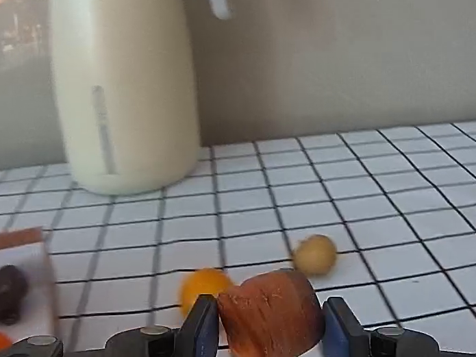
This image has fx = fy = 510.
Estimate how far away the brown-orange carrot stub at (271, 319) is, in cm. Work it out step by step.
Real size ≈ 2.7 cm
Edges: (227, 334), (318, 304)
Apparent size = √((318 − 227)² + (334 − 304)²) = 96 px
Depth = focal length × real size ÷ apparent size = 510 × 2.7 ÷ 96 = 14.3 cm
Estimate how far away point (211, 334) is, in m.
0.127
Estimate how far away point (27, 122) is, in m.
0.562
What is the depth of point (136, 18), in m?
0.409
